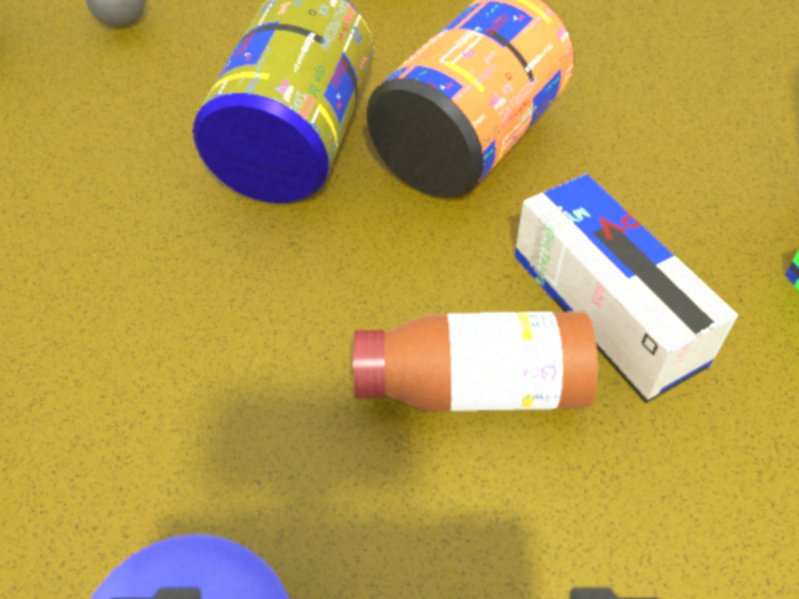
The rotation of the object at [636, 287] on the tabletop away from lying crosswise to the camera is 60 degrees.
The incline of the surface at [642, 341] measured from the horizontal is 90 degrees.
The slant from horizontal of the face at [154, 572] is 25 degrees.
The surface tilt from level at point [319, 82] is 45 degrees.
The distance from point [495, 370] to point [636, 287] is 7.5 centimetres.
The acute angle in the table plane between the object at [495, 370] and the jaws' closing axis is 1 degree.
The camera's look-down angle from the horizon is 52 degrees.
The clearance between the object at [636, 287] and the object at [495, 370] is 1.0 centimetres.
